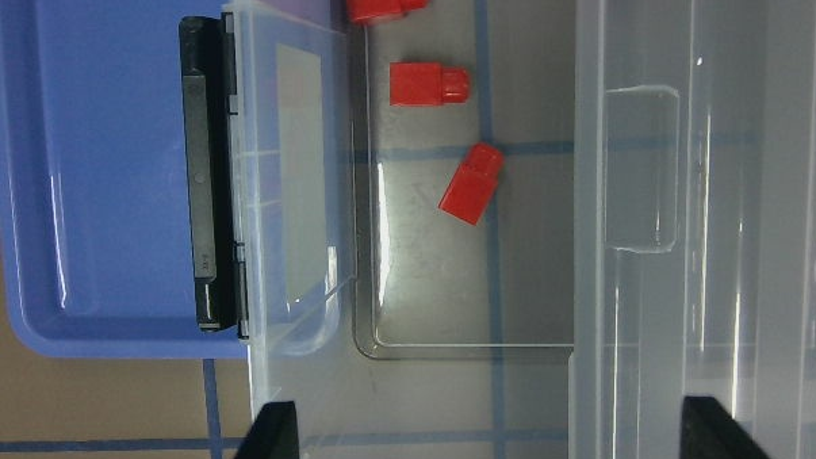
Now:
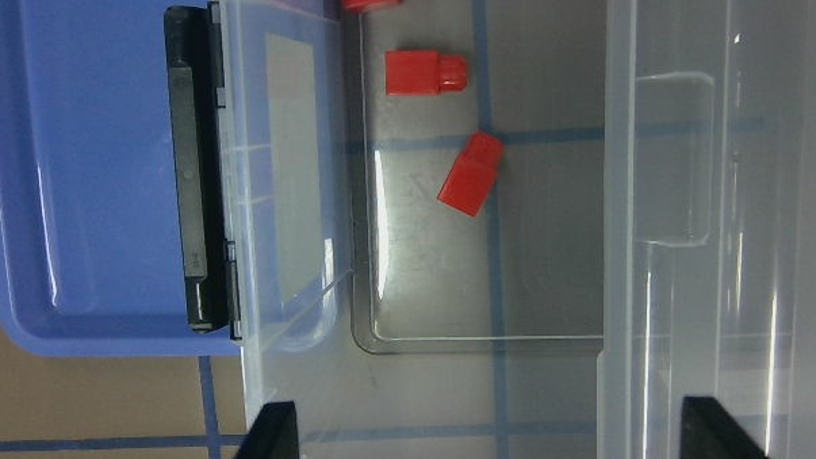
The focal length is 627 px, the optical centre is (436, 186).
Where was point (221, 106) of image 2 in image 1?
[233, 113]
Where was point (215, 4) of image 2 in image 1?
[229, 15]
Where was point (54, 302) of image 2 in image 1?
[63, 304]
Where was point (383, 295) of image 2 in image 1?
[384, 302]
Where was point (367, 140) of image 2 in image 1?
[371, 149]
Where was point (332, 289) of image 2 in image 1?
[334, 294]
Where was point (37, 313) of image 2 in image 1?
[46, 314]
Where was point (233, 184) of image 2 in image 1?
[243, 188]
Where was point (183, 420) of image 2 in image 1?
[186, 423]
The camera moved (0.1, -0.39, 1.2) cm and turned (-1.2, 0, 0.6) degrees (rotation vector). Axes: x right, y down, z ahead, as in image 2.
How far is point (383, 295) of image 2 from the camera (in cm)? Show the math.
In image 1: (384, 302)
Lens distortion: small
Without the rotation = (384, 302) rotated by (1.2, 0, -0.6) degrees = (385, 289)
Shift in y = 289 - 295 = -6 px, too small to triangulate
Estimated depth ≈ 49.4 cm
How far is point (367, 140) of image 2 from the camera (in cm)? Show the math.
In image 1: (371, 149)
Lens distortion: small
Without the rotation = (371, 149) rotated by (1.2, 0, -0.6) degrees = (370, 136)
Shift in y = 136 - 140 = -4 px, too small to triangulate
Estimated depth ≈ 48.0 cm
